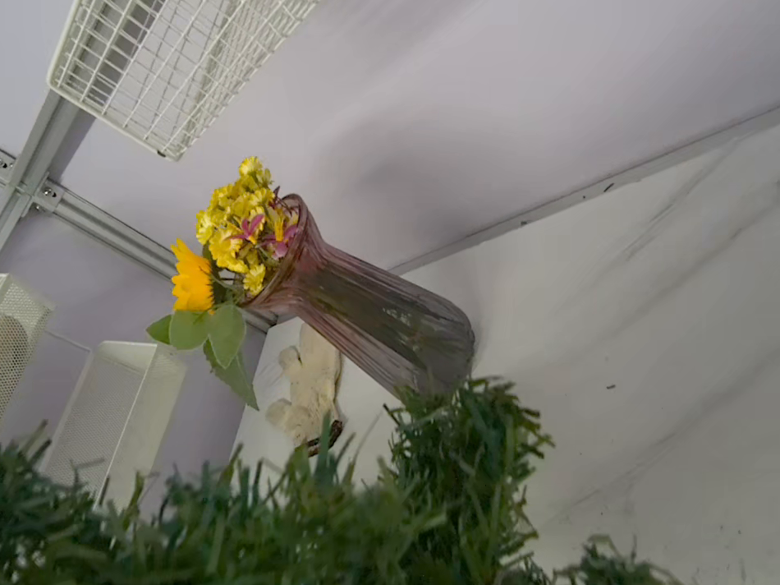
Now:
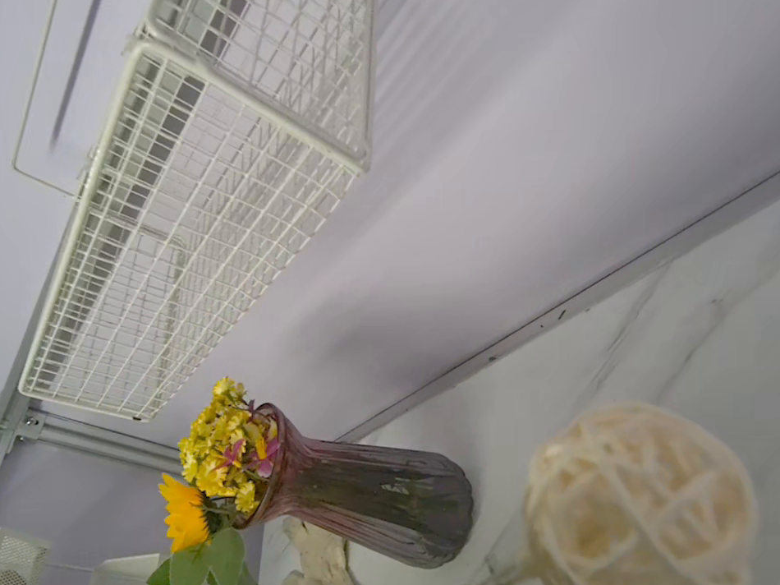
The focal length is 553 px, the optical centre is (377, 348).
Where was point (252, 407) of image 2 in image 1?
[276, 195]
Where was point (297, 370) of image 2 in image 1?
[323, 196]
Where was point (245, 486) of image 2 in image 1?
[255, 268]
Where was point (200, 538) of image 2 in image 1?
[204, 305]
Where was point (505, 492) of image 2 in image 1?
[508, 347]
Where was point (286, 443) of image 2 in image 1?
[305, 233]
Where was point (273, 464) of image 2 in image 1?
[287, 249]
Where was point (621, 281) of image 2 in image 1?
[682, 156]
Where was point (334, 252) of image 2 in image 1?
[390, 56]
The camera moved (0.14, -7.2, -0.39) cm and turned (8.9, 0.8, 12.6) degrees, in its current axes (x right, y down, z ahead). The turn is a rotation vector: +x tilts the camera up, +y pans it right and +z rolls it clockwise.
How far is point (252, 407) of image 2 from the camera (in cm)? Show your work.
In image 1: (276, 195)
Lens distortion: small, but non-square pixels can throw off triangulation
Depth by eye ≈ 47.3 cm
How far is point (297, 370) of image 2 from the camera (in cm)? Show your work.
In image 1: (323, 196)
Lens distortion: small, but non-square pixels can throw off triangulation
Depth by eye ≈ 67.3 cm
